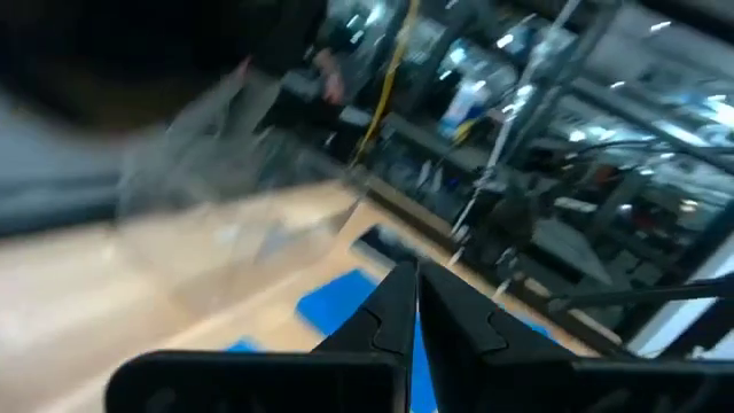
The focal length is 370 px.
At what distance from the camera does the point at (449, 275) appear?
(A) 3.6 in (B) 5.6 in
(A) 3.6 in
If you measured straight from the point at (61, 226) to the point at (303, 298) with a ruler, what would you get?
(A) 5.8 in (B) 9.4 in (C) 3.6 in (D) 15.2 in
(B) 9.4 in
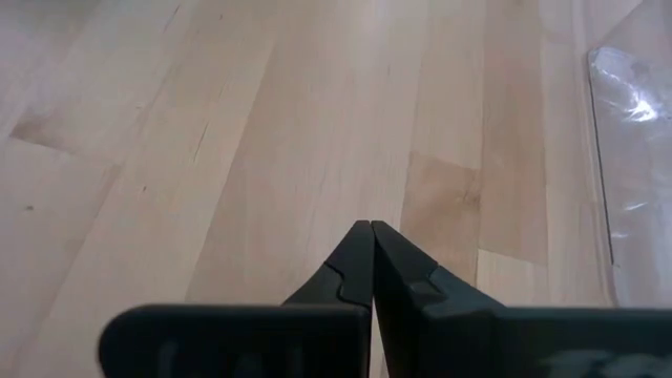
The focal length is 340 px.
At what distance from the camera does the point at (390, 263) appear?
(A) 2.0 in (B) 6.7 in (C) 3.0 in (D) 4.5 in
(C) 3.0 in
If you measured straight from the point at (272, 280) to the point at (103, 27) with a ruler, what would you get?
(A) 6.2 in (B) 10.3 in
(A) 6.2 in
